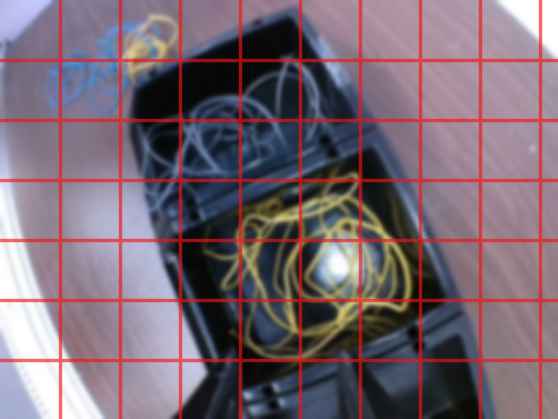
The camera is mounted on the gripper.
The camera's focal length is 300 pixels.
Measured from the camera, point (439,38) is 25.7 cm away.
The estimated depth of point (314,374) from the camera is 14.6 cm.
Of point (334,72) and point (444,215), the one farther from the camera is point (444,215).
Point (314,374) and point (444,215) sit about 16.8 cm from each other.
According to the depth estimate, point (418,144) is 24.0 cm from the camera.
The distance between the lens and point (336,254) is 23.0 cm.
